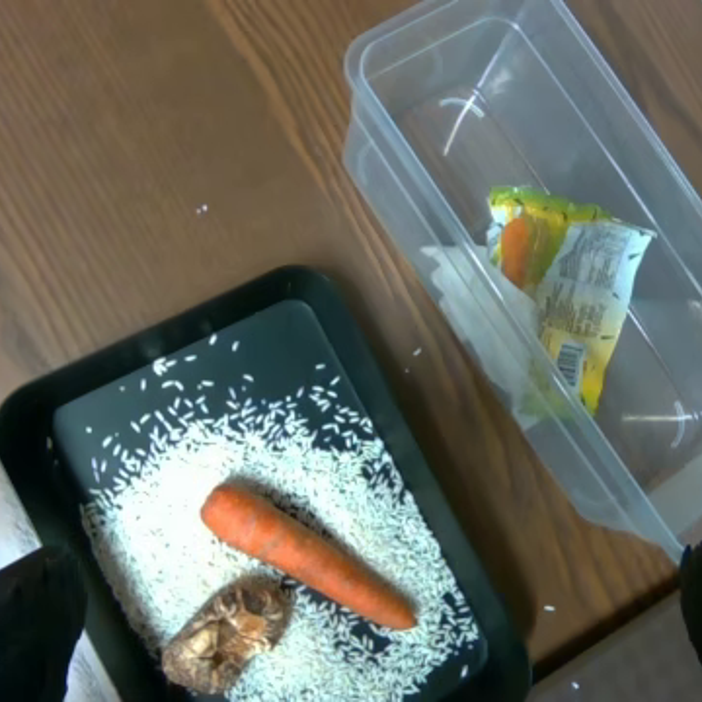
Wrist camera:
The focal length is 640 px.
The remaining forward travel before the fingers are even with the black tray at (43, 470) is 8 inches.
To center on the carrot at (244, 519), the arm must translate left.
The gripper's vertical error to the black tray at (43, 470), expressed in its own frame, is 5 inches down.
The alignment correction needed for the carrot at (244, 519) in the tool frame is 3 inches left and 6 inches down.
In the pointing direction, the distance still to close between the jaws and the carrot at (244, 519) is 7 inches.
